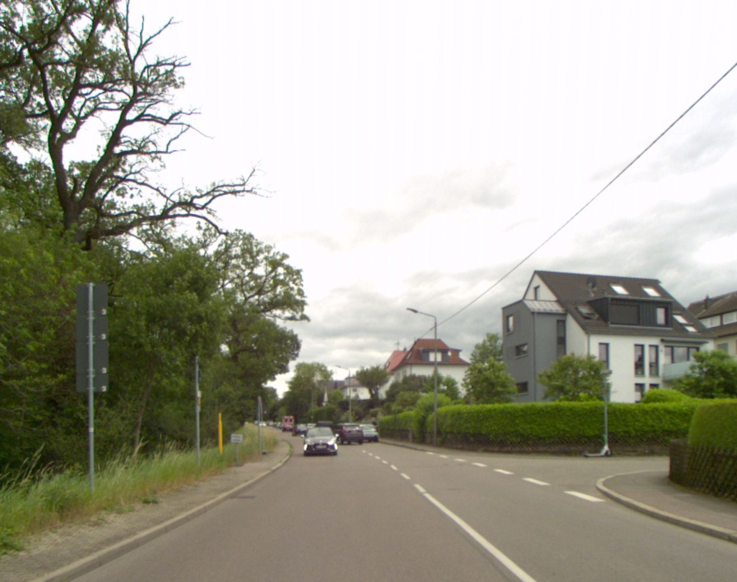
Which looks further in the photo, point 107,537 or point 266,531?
point 266,531

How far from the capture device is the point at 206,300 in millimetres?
22520

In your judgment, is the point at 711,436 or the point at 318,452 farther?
the point at 318,452

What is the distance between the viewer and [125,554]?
21.0 ft

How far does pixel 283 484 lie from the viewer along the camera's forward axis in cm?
1480

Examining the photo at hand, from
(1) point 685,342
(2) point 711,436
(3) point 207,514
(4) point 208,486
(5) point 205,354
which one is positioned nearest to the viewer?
(3) point 207,514

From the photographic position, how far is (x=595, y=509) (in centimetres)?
971

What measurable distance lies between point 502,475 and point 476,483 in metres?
2.34

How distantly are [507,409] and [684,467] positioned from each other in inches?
637

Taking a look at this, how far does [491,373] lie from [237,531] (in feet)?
84.3

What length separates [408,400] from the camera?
4664cm

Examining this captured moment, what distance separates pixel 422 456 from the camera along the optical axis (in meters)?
24.3

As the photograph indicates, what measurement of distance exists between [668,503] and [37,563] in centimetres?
1025

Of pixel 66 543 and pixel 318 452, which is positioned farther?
pixel 318 452

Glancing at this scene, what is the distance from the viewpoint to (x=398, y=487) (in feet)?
43.2

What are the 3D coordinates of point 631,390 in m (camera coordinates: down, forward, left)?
(7.30, 40.69, -18.99)

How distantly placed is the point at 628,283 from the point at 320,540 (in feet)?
154

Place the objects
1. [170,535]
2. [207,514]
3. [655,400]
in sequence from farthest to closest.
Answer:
[655,400]
[207,514]
[170,535]

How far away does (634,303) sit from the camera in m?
43.0

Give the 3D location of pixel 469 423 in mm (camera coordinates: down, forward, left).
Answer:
(6952, 28743, -5295)

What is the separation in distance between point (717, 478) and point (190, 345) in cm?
1738

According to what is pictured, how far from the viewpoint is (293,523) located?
890 centimetres

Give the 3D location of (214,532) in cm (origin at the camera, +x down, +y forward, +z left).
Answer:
(386, 829, 252)
